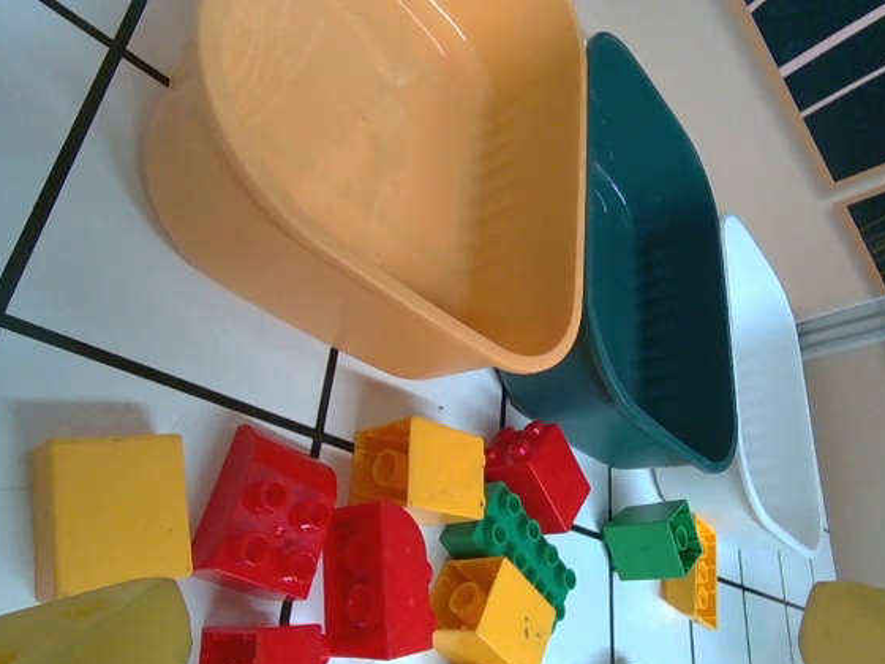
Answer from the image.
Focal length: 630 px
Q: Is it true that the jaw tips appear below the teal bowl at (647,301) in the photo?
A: Yes.
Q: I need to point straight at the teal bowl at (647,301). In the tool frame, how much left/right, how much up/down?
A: Right by 110 mm; down by 71 mm.
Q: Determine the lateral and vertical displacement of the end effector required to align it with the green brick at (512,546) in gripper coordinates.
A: Right by 9 mm; down by 104 mm.
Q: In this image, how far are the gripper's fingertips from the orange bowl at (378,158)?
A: Around 232 mm.
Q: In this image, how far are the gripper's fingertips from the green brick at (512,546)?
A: Around 169 mm.
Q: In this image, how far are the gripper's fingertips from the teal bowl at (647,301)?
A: Around 374 mm.
